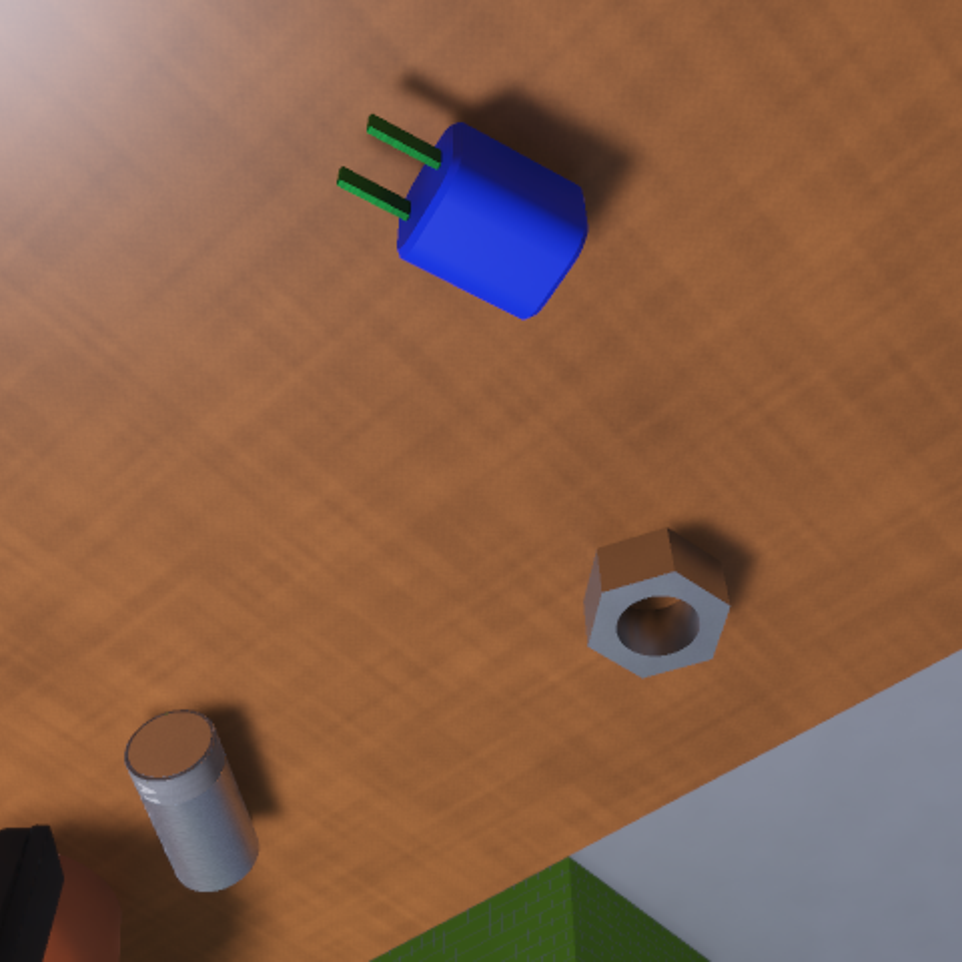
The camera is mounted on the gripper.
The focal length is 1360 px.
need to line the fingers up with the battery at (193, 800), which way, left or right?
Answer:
left
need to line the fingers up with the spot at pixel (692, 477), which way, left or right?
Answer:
right
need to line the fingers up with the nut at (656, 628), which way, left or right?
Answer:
right
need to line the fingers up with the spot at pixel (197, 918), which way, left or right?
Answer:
left
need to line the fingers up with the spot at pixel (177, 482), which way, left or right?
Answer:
left
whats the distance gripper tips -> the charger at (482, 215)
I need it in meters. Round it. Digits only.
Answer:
0.16
